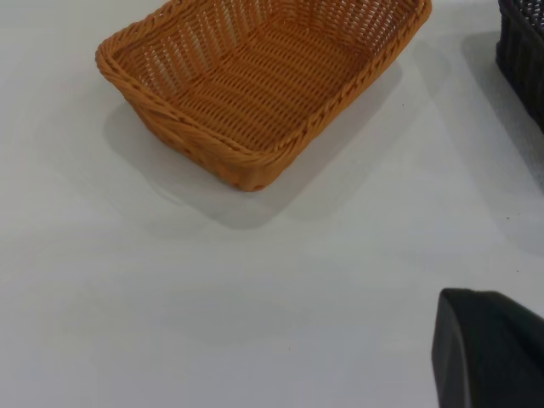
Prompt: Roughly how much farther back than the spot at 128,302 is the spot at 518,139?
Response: ~117 millimeters.

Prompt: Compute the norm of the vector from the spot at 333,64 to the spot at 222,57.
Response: ~116 millimeters.

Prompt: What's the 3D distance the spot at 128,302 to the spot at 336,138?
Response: ~246 millimeters.

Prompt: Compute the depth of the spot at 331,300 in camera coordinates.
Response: ~411 millimeters.

